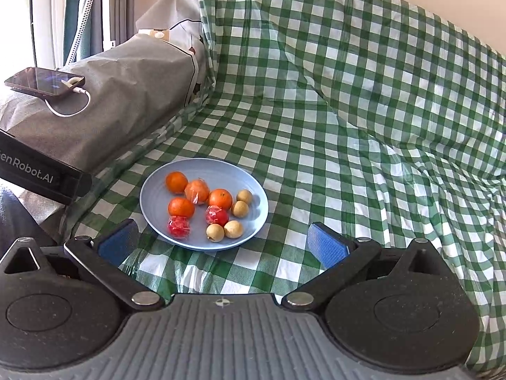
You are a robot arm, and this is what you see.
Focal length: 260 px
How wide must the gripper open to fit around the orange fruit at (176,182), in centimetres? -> About 3.5 centimetres
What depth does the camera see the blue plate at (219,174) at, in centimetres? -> About 46.2 centimetres
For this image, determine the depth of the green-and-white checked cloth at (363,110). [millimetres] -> About 654 millimetres
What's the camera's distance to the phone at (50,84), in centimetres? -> About 34.0 centimetres
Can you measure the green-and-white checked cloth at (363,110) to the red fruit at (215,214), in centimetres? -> About 54.3 centimetres
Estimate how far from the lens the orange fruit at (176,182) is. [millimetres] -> About 406 millimetres
